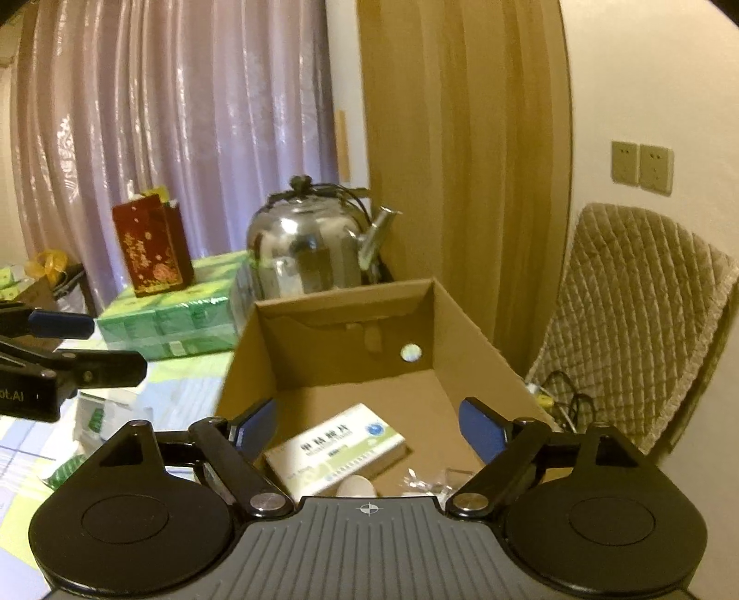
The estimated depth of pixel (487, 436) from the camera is 10.3 cm.
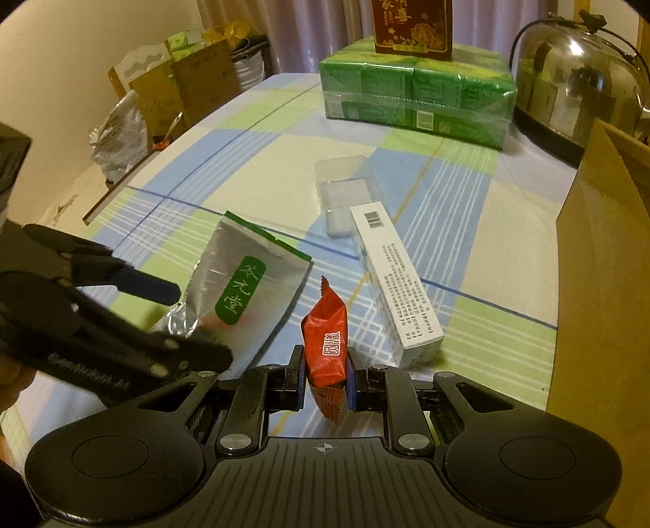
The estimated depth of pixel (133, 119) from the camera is 83.5 cm.
